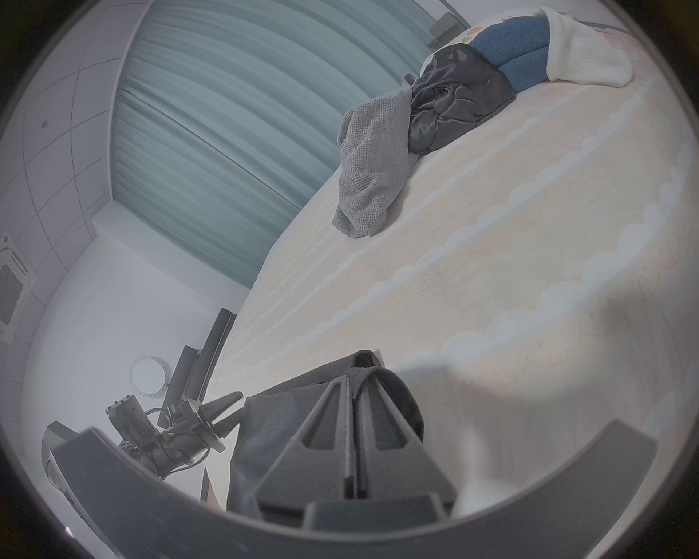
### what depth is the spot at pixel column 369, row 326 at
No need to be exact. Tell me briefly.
0.16 m or so.

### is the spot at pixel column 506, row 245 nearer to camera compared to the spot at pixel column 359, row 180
yes

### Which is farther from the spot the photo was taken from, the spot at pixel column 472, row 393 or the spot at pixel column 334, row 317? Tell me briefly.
Farther: the spot at pixel column 334, row 317

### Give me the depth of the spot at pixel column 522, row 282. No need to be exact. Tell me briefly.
Approximately 0.08 m.

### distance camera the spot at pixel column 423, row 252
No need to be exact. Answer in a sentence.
The camera is 0.15 m from the spot at pixel column 423, row 252.

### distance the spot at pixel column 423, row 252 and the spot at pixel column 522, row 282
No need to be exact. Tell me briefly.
approx 0.08 m

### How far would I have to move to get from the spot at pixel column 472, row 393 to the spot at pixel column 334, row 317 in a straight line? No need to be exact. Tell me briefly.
Close to 0.16 m.

